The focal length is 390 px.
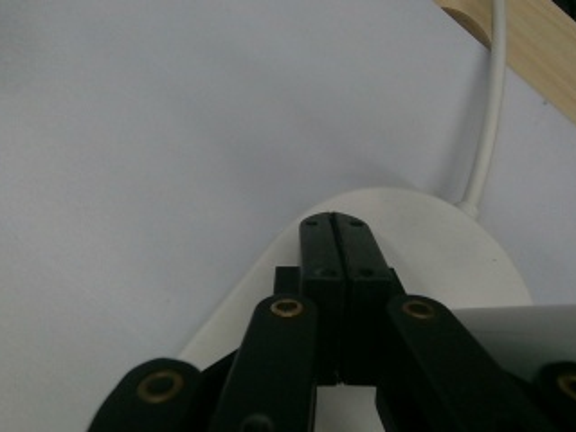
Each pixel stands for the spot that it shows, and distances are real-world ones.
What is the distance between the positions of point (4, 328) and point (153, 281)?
0.149 ft

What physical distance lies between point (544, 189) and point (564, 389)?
15.6cm

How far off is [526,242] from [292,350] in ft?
0.504

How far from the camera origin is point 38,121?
0.138 metres

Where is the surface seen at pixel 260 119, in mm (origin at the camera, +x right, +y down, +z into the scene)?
(-11, -39, 157)

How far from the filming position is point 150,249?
0.135 meters

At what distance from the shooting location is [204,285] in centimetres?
13.6

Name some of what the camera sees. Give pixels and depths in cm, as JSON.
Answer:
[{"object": "wooden edge strip", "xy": [575, 85], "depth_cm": 22.9}]

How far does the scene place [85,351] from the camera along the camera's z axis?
12.3 centimetres

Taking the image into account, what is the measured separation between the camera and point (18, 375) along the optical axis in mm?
118

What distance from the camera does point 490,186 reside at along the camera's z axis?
0.573 ft

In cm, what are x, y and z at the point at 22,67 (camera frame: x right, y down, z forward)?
(-9.6, -5.4, 14.1)

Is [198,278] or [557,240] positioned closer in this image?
[198,278]

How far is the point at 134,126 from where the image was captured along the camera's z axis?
145mm

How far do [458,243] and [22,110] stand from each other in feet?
0.518

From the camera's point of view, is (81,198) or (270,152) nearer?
(81,198)

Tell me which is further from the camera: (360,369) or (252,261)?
(252,261)

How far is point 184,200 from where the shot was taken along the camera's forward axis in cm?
14.2
